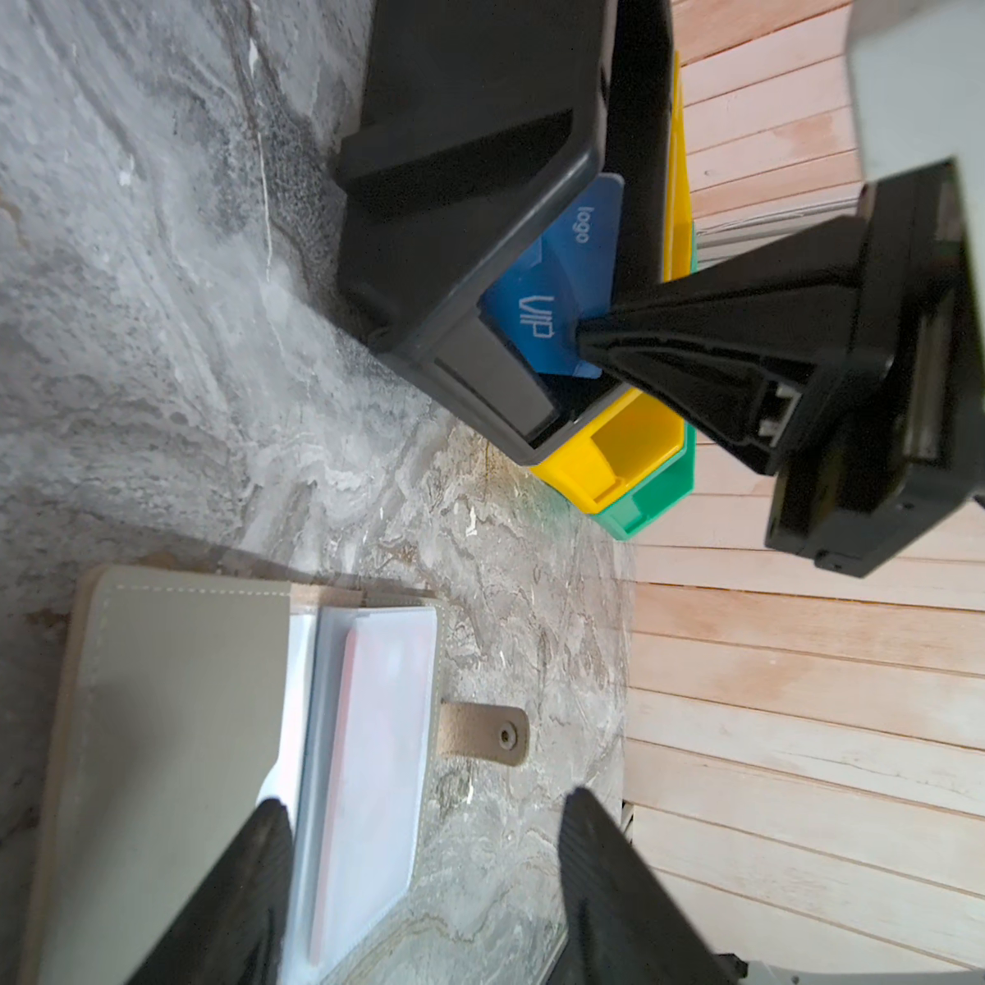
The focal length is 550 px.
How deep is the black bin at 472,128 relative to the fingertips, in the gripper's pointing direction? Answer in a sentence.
Along the gripper's pointing direction, the black bin at 472,128 lies ahead of the fingertips by 4 inches.
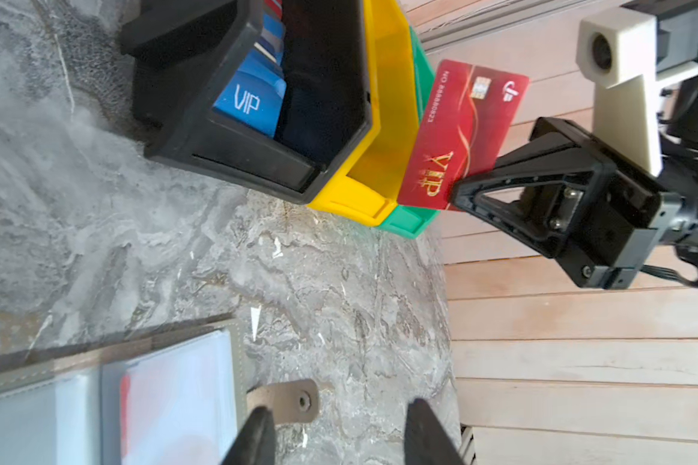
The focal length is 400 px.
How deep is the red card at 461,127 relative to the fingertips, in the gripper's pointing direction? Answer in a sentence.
Along the gripper's pointing direction, the red card at 461,127 lies ahead of the fingertips by 6 inches.
